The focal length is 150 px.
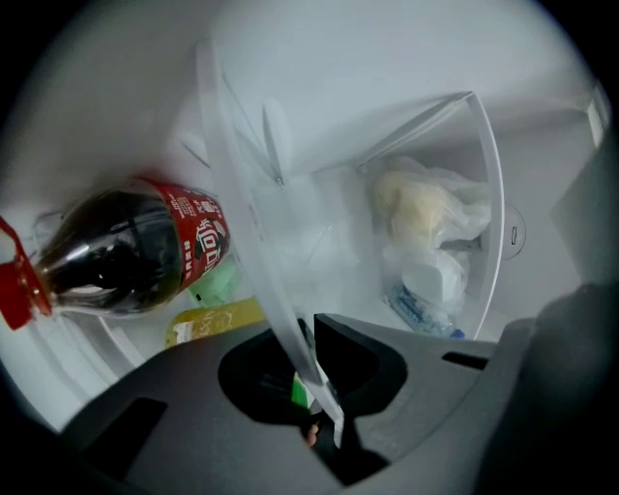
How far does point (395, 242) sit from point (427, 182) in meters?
0.13

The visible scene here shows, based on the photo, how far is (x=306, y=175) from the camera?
0.983 feet

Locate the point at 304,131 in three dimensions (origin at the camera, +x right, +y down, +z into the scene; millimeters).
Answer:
(-6, -125, 135)

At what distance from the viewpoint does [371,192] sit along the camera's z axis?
30.4 centimetres

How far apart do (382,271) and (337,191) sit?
237 mm

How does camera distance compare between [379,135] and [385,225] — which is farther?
[385,225]

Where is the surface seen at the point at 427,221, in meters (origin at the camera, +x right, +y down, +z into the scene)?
(0.181, -0.038, 0.189)

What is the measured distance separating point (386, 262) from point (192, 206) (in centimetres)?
38.1

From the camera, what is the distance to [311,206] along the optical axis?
1.038ft

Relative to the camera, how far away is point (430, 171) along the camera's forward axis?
21.4 cm

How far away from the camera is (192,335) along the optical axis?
0.364ft

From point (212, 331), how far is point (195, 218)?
0.359ft

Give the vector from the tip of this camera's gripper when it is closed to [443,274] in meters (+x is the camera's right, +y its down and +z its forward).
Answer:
(0.194, -0.012, 0.064)

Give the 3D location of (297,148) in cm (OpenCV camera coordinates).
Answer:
(-1.6, -12.9, 17.1)

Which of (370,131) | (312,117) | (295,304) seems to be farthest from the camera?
(295,304)

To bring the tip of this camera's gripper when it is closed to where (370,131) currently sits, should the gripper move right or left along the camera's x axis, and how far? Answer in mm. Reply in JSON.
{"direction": "right", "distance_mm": 74}

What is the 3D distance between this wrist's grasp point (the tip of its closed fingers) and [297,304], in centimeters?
27.5

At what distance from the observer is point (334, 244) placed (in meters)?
0.34

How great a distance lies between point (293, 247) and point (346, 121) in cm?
25.8

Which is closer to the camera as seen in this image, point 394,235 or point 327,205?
point 394,235

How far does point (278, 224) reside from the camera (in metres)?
0.32

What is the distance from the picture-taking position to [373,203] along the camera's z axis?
308 millimetres

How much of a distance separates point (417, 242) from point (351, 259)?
6.60 inches

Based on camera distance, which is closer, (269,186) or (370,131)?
(370,131)

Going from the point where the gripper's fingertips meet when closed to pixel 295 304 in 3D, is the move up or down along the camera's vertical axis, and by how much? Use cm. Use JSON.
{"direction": "down", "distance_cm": 9.6}

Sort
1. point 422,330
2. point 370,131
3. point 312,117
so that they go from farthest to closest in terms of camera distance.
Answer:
point 422,330
point 370,131
point 312,117

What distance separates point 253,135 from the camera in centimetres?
12.4
